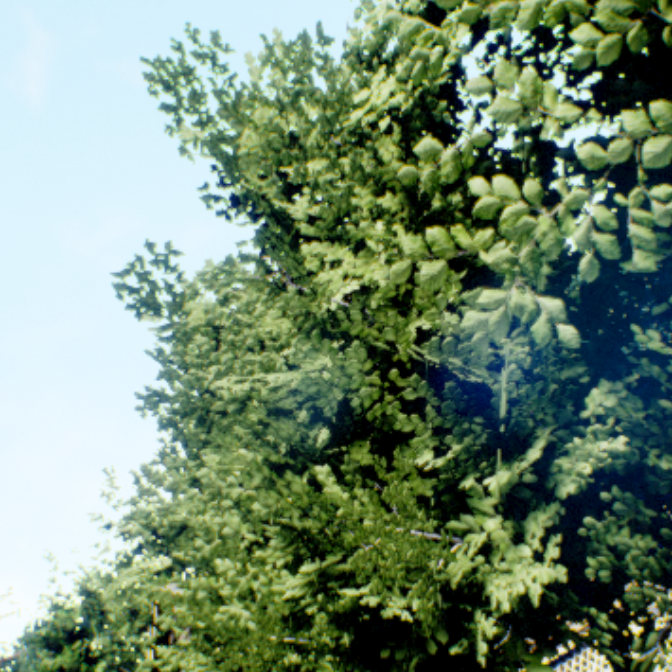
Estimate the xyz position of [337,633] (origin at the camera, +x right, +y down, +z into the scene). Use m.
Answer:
(0.02, 1.99, 3.90)

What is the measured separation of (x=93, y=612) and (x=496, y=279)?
8416 centimetres

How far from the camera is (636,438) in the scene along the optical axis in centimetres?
162

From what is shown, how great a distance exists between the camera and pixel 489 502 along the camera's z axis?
118 inches

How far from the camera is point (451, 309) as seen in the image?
3.58 metres

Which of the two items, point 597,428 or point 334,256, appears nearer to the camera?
point 597,428

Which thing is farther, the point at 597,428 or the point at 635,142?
the point at 635,142

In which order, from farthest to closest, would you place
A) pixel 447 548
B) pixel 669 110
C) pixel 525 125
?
pixel 447 548, pixel 525 125, pixel 669 110

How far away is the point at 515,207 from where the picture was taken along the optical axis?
4.88 ft

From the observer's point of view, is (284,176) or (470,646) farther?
(284,176)

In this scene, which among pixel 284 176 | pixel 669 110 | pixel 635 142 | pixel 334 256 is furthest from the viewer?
pixel 284 176

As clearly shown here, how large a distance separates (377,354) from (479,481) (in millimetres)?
972

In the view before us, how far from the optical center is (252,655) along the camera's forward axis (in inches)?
180

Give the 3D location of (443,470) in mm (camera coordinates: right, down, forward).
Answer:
(563, 697, 3024)

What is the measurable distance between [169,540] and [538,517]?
6.19 metres

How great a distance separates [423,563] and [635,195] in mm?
2131

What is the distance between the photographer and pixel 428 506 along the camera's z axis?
3.35 meters

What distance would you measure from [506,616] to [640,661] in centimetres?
68

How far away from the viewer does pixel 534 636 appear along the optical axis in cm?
290

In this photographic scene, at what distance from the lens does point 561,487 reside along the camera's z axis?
2833mm

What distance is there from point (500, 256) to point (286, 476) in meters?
2.22

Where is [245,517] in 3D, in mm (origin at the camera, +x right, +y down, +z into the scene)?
(-838, 1745, 5736)

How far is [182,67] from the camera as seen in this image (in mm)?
5142
